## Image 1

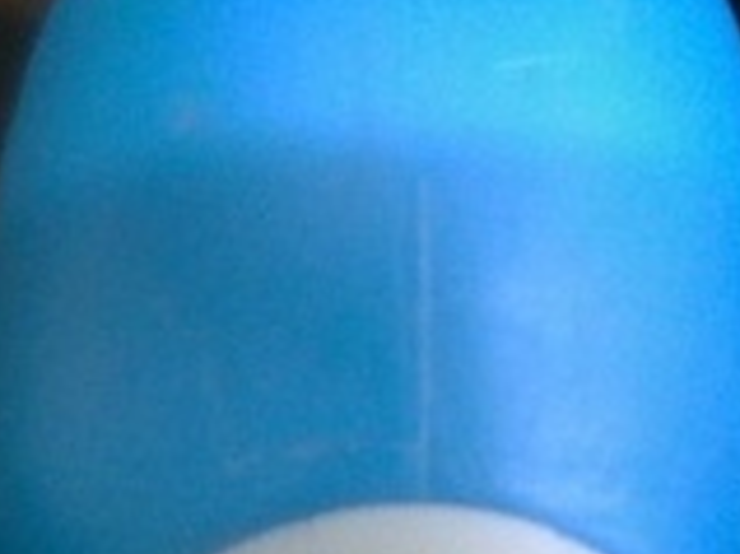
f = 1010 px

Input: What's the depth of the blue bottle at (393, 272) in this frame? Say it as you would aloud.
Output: sixty-seven millimetres
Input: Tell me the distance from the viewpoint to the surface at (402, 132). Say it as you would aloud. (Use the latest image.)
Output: sixty-eight millimetres
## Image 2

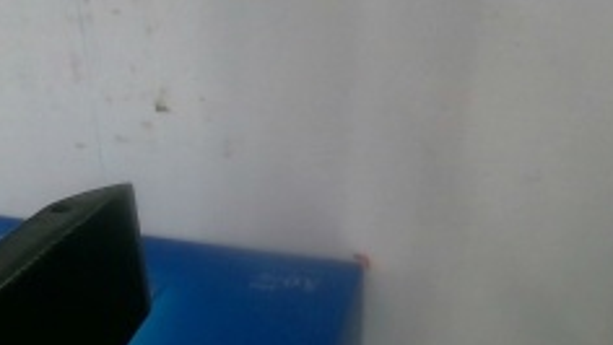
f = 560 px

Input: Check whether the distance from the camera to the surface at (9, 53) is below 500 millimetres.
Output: yes
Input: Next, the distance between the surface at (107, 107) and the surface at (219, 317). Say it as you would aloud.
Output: one hundred thirty-four millimetres
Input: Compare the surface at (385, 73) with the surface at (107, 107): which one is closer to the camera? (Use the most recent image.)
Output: the surface at (385, 73)
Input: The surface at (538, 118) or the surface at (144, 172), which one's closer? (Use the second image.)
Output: the surface at (538, 118)
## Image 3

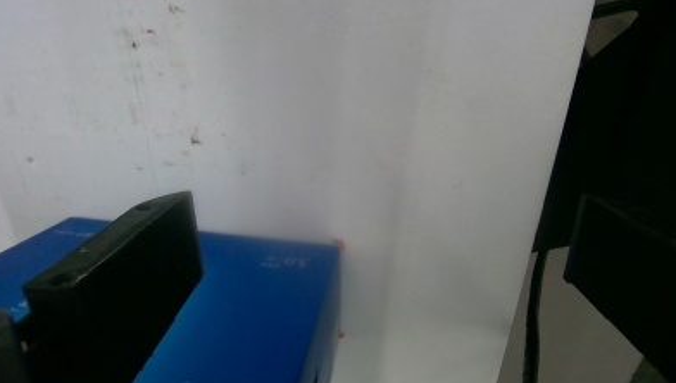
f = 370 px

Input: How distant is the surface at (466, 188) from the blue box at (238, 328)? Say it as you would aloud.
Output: one hundred seventy-five millimetres
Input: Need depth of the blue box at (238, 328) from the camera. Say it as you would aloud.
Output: two hundred twelve millimetres
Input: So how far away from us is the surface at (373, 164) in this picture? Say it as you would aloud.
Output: two hundred sixty-eight millimetres
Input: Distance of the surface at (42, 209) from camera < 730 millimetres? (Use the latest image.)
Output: yes
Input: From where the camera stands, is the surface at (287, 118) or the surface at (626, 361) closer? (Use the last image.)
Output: the surface at (287, 118)
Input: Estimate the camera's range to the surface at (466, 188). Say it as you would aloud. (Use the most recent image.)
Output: two hundred sixty-three millimetres
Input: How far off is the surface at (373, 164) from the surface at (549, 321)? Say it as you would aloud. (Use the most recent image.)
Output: one thousand thirty-two millimetres
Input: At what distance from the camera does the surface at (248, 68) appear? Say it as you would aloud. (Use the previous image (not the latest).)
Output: two hundred eighty-eight millimetres
